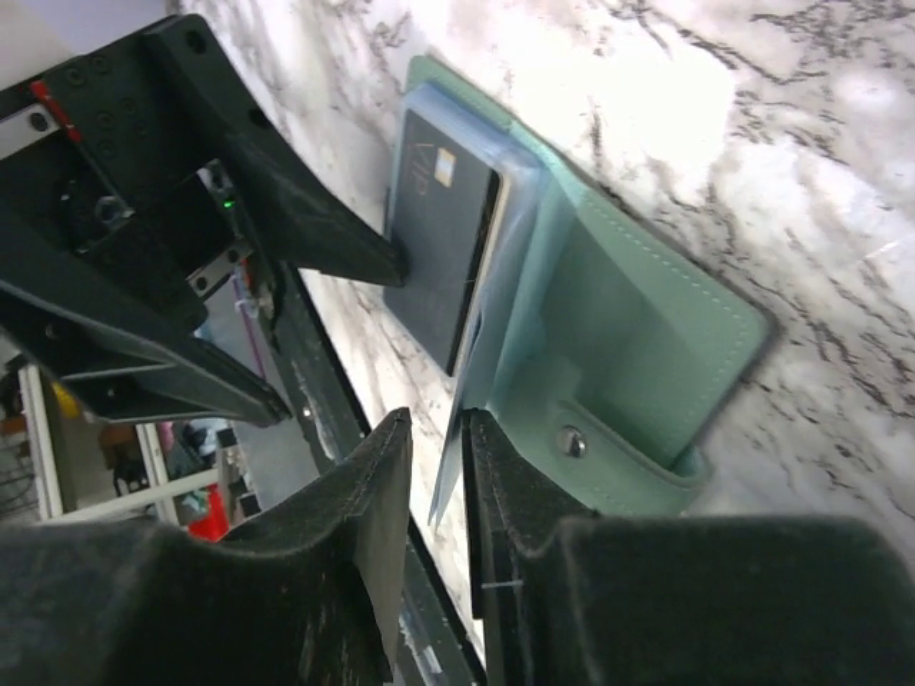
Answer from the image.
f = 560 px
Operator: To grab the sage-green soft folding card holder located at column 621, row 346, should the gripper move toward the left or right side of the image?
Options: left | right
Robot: right
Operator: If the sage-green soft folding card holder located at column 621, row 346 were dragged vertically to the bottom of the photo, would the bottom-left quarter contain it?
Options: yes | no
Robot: no
